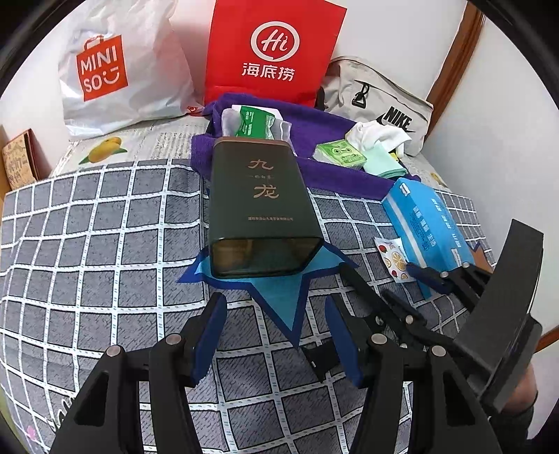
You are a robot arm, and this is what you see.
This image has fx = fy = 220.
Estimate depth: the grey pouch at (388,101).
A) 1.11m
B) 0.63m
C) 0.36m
C
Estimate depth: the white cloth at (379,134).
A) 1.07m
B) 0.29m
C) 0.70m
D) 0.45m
B
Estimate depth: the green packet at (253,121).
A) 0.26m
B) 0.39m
A
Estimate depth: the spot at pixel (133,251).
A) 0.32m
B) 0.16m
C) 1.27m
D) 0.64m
B
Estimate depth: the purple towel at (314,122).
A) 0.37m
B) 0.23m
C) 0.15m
A
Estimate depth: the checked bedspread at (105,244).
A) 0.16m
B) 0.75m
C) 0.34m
A
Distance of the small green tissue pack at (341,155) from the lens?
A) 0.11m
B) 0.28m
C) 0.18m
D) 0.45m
B
